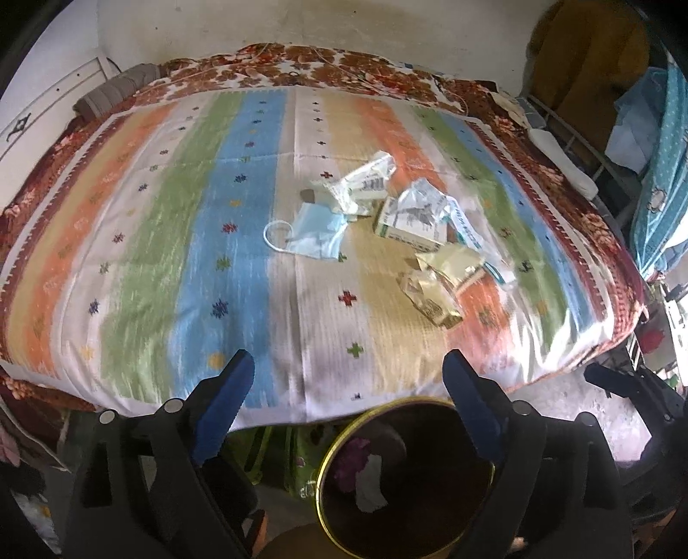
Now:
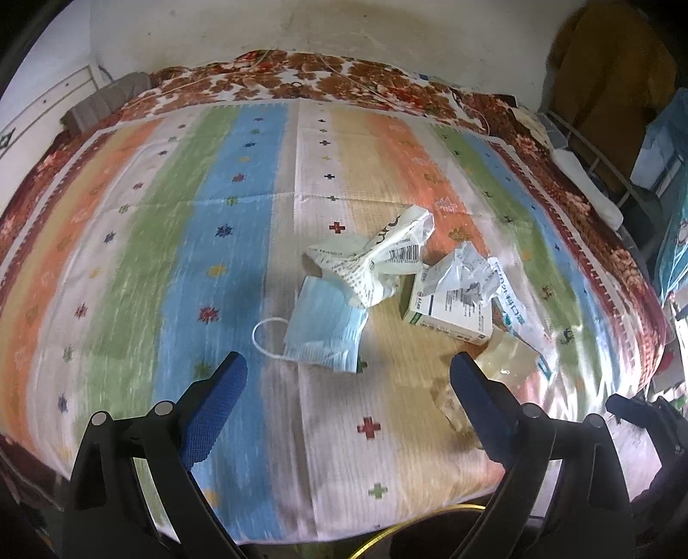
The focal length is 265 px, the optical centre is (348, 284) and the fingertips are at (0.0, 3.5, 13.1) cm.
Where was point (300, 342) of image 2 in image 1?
[298, 241]
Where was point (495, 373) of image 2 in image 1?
[443, 263]
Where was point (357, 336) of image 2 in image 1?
[339, 234]
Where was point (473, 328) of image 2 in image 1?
[429, 238]
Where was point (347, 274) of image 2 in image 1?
[330, 186]
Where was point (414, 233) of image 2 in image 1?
[380, 170]
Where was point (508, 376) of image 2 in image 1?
[457, 268]
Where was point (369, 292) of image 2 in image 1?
[346, 203]
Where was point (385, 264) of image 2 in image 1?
[360, 191]
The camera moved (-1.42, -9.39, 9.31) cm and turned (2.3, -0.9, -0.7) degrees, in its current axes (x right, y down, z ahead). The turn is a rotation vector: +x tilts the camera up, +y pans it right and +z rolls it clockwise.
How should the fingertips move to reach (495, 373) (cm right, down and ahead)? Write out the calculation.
In image 1: (443, 263)
Lens distortion: too large to triangulate
Depth by eye: about 20.2 cm
Right of the camera: about 13.2 cm
Down from the camera: about 8.0 cm
Offset = (right, down, depth) - fingertips = (13.2, 8.0, 20.2) - (0.0, 3.5, 13.1) = (13.2, 4.5, 7.1) cm
Is that point where the fingertips would close? no
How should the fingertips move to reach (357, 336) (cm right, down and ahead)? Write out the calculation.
In image 1: (339, 234)
Lens distortion: small
Without the rotation = (339, 234) rotated by (-2.3, 0.9, 0.7) degrees = (344, 245)
Parallax in y = 245 - 336 = -91 px
Pixels from centre = 245 - 284 = -39 px
Depth = (focal length * move down - pixels from centre * move ahead) / parallax = (265 * (-9.39) - (-39) * 9.31) / (-91) = (-2488.35 - (-363.09)) / (-91) = -2125.26 / (-91) = 23.4 cm
Right of the camera = (x - centre x) * depth / focal length = (357 - 348) * 23.4 / 265 = 0.8 cm
Down from the camera = (y - centre y) * depth / focal length = (336 - 284) * 23.4 / 265 = 4.6 cm
Offset = (right, down, depth) - fingertips = (0.8, 4.6, 23.4) - (0.0, 3.5, 13.1) = (0.8, 1.1, 10.3) cm
Is that point where the fingertips would close? no
